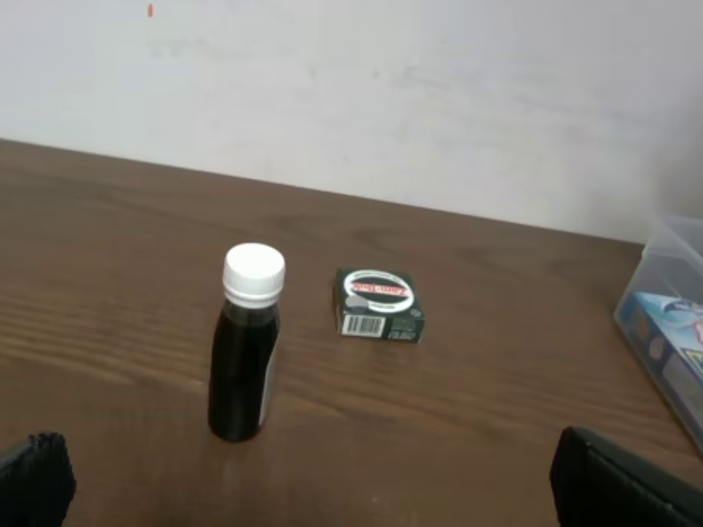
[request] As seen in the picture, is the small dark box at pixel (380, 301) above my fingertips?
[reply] Yes.
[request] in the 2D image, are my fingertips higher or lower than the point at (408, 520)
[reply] The fingertips are higher in the 2D image.
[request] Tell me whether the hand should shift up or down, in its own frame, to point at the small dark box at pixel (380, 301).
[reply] In the tool frame, the vertical direction toward the small dark box at pixel (380, 301) is down.
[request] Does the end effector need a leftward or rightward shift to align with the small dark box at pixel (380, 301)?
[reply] I'm going with right.
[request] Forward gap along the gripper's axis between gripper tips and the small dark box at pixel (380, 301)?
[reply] About 26.8 cm.
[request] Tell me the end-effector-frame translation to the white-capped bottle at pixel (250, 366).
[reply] Move 2.5 cm left, 8.5 cm down and 14.6 cm forward.
